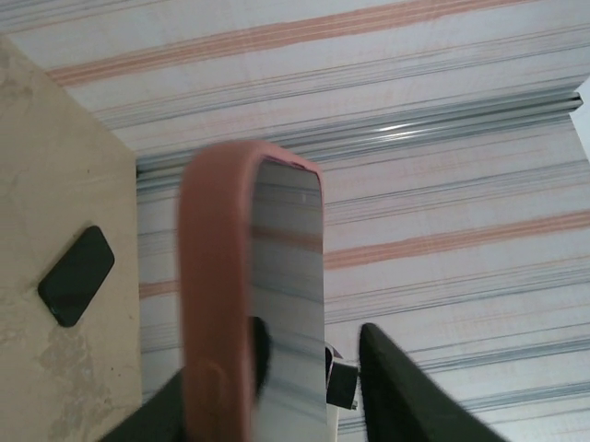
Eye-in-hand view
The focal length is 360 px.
[request] the spot at pixel x=206, y=78 further than 11 inches from cam
[reply] yes
[request] the spot at pixel x=534, y=324 further than 20 inches from cam
[reply] yes
[request] the spot at pixel x=89, y=336 further than 8 inches from cam
[reply] yes
[request] the spot at pixel x=452, y=251 further than 65 inches from cam
[reply] no
[request] the spot at pixel x=365, y=51 further than 32 inches from cam
[reply] no
